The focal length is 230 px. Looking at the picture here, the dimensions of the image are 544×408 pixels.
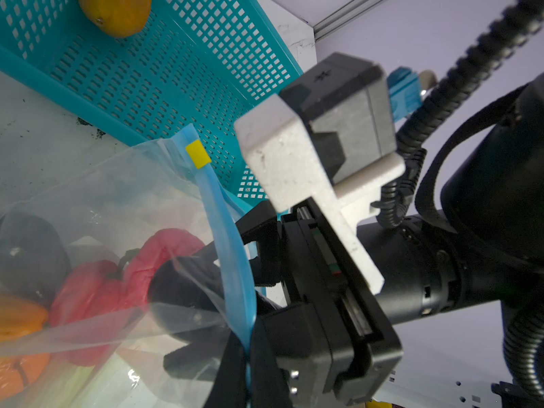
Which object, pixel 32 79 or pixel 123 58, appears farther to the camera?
pixel 123 58

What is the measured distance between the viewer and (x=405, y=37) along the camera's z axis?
59.1 centimetres

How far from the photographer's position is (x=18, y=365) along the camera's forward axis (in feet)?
0.536

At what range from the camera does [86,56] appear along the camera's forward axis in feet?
0.784

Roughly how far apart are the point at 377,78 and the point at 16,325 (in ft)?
0.917

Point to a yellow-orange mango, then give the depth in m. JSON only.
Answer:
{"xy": [116, 14], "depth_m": 0.224}

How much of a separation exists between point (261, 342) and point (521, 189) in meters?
0.114

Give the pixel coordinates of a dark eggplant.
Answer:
(176, 289)

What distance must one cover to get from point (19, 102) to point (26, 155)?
0.159ft

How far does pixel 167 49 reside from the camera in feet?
1.032

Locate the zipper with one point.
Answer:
(225, 228)

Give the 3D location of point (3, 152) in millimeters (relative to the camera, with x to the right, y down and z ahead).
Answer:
(-250, -45, 189)

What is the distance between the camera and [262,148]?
0.223 ft

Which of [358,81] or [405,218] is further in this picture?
[405,218]

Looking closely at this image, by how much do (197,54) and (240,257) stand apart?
1.226 feet

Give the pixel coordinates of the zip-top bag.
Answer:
[98, 192]

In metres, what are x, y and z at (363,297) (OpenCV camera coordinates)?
(0.040, 0.039, 0.107)

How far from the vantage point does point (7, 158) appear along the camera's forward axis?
191 millimetres

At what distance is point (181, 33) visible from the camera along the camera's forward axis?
13.04 inches

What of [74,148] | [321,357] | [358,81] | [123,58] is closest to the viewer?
[358,81]

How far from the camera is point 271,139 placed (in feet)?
0.220
